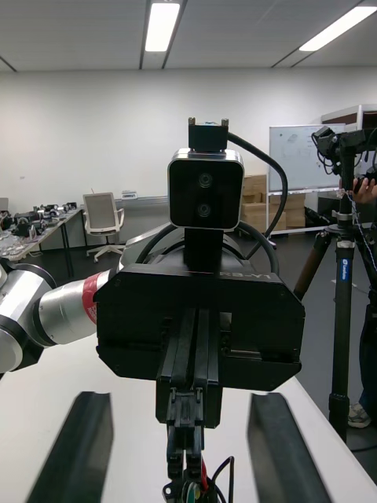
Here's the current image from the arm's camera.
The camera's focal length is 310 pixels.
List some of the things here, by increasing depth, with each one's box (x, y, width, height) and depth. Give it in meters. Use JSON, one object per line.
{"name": "black camera tripod", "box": [294, 128, 83, 314], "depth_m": 0.851}
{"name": "black video camera", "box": [312, 126, 65, 67], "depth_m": 0.896}
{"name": "beige office chair", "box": [83, 193, 42, 70], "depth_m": 4.424}
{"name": "whiteboard", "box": [269, 124, 76, 68], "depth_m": 4.452}
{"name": "cardboard box", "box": [269, 194, 37, 17], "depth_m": 5.049}
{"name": "cardboard box", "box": [241, 203, 25, 16], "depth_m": 5.056}
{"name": "cardboard box", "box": [241, 213, 25, 20], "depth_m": 5.101}
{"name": "cardboard box", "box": [286, 208, 20, 20], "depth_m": 5.121}
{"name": "cardboard box", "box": [243, 174, 23, 22], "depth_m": 5.172}
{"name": "cardboard box", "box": [242, 193, 20, 11], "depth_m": 5.219}

